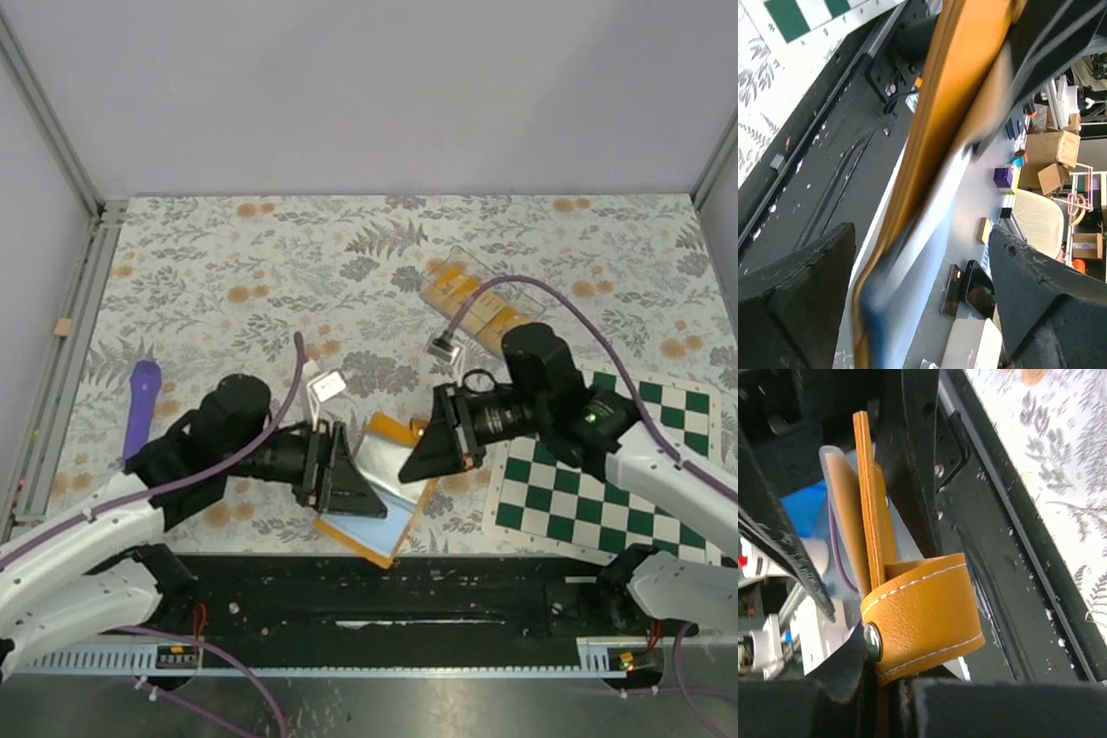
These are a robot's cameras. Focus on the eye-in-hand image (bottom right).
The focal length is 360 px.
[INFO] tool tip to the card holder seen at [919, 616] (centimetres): 5.7
